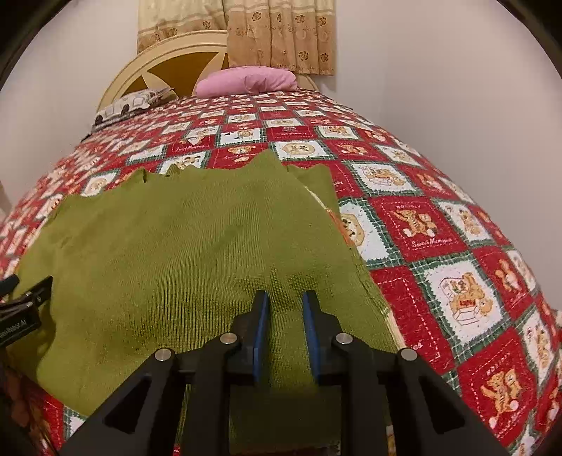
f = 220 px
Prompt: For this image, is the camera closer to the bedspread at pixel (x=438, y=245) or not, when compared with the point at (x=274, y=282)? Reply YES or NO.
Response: NO

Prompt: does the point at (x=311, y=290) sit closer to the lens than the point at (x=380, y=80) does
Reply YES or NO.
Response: YES

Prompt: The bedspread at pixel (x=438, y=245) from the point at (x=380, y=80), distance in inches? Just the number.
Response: 77.5

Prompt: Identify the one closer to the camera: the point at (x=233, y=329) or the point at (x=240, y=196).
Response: point at (x=233, y=329)

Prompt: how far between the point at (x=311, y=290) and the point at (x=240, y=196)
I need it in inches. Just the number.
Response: 4.4

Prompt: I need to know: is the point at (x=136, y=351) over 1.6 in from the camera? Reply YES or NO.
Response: YES

